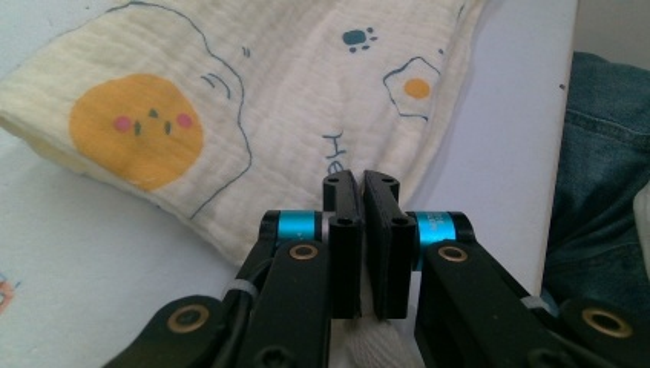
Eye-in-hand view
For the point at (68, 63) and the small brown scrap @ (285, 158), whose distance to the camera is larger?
I don't see the small brown scrap anywhere in the frame.
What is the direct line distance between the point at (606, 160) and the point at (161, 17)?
~29.0 cm
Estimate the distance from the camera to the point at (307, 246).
~7.2 cm
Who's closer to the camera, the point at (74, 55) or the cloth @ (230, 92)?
The point at (74, 55)
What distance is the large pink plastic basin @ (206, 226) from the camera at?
There isn't a large pink plastic basin in this view.
